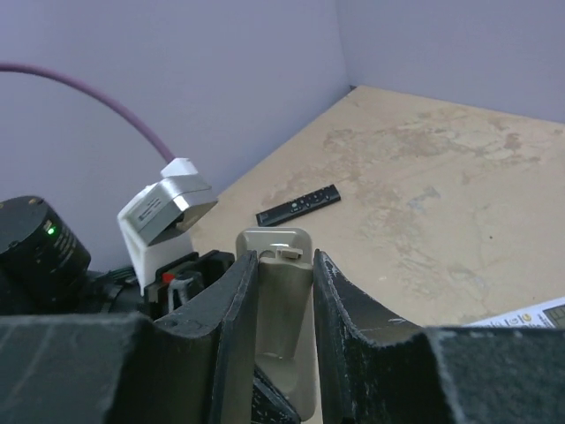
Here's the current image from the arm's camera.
Q1. Which is at less depth: the point at (x=335, y=29) or the point at (x=375, y=279)?
A1. point at (x=375, y=279)

Q2. Work out how far the point at (x=310, y=52) is from the camera's viewpoint. I need it in mm. Leave out the unit.
A2. 778

Q3. The point at (x=375, y=324) from the point at (x=160, y=79), distance? I need it in mm. Leave out the unit.
A3. 626

